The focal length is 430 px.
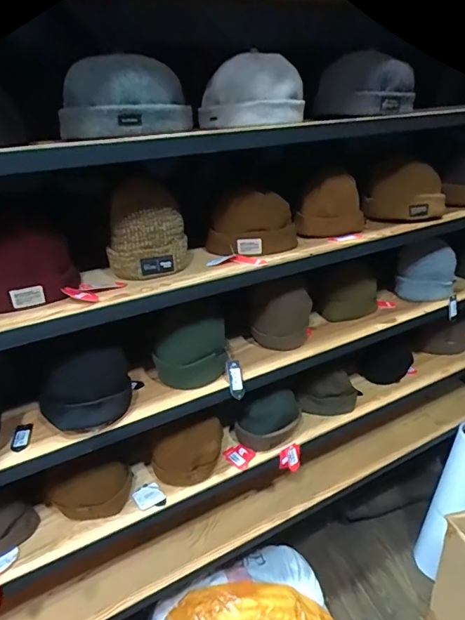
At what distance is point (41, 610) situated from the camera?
3.015 feet

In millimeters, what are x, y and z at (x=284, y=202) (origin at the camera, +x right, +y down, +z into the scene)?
(95, -198, 803)

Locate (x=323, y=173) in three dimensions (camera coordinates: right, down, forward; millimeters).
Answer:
(212, -317, 1012)

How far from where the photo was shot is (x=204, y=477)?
91.7cm

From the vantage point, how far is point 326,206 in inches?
33.88

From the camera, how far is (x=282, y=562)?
1295mm

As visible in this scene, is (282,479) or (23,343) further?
(282,479)

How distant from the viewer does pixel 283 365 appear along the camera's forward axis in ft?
2.937

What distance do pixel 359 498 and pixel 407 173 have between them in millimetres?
1388

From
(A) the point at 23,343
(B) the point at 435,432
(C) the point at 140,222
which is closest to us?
(A) the point at 23,343

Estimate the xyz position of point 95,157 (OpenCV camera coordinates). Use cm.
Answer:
(-19.1, -21.2, 60.5)

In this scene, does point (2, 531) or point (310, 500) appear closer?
point (2, 531)

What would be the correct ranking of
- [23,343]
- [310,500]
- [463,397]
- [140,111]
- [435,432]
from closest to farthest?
[140,111]
[23,343]
[310,500]
[435,432]
[463,397]

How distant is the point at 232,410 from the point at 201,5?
2.626ft

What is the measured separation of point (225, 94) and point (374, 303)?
1.992 ft

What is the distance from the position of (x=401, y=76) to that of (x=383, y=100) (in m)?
0.062

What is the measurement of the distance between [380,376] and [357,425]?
177 mm

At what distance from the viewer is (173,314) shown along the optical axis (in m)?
0.753

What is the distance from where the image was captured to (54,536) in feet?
2.716

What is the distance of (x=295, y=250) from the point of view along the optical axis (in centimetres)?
84.2

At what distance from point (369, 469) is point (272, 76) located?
1.020 metres

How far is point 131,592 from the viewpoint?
94.0 centimetres

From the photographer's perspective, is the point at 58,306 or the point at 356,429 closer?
the point at 58,306
